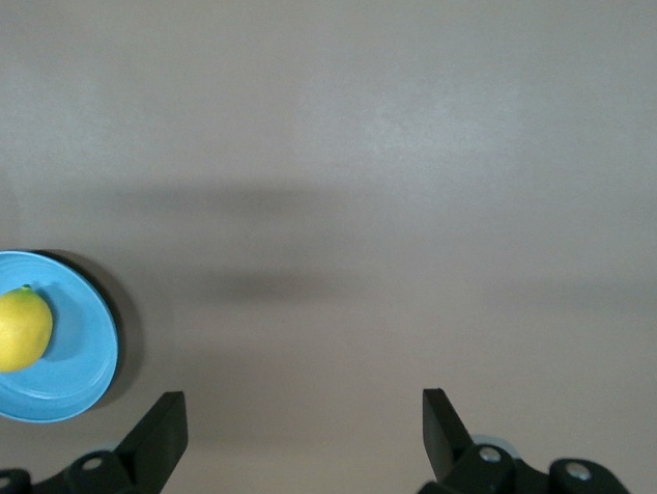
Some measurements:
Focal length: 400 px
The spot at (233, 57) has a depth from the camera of 39.1 centimeters.
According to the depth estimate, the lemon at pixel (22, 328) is 39.9 centimeters from the camera.
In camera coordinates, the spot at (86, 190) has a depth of 42.4 centimeters.
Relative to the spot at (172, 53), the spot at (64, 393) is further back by 6.6 centimeters.
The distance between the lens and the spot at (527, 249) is 41.5 centimeters.
